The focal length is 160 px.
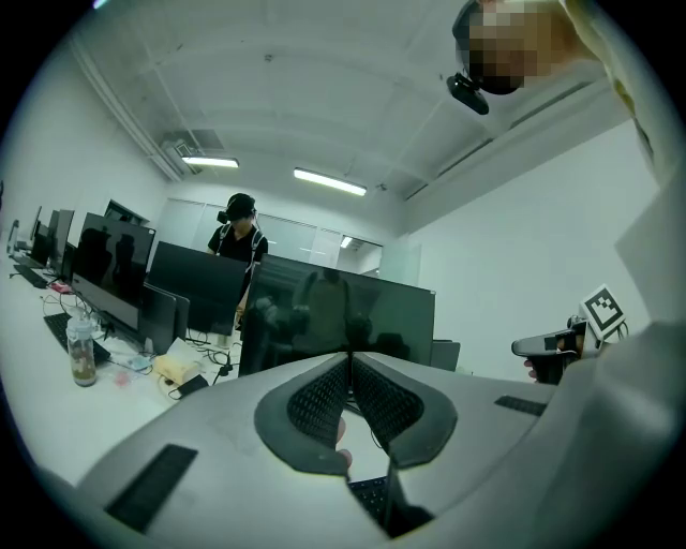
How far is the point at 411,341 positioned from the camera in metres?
0.49

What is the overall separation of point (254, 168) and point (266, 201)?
84.8 cm

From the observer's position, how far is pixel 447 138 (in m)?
1.73

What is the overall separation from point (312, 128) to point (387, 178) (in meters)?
1.76

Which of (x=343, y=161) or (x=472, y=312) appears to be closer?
(x=472, y=312)

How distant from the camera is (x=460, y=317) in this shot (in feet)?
4.91

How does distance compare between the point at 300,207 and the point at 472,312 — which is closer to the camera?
the point at 472,312

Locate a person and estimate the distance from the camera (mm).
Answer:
[238, 232], 1038 mm

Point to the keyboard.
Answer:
(369, 494)

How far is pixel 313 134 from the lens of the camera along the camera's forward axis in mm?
2054

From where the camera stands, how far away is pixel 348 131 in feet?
6.74

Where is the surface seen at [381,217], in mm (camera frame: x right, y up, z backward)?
(758, 1187, -3334)

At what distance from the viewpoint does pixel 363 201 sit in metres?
3.27

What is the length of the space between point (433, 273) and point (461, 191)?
4.482 feet

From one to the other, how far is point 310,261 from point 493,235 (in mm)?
2673

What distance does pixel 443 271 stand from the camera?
190.4cm

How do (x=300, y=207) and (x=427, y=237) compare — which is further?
(x=300, y=207)

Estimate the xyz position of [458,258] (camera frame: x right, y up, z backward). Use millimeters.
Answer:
(1338, 158, -1700)

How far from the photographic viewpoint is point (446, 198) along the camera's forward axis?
2.31 metres
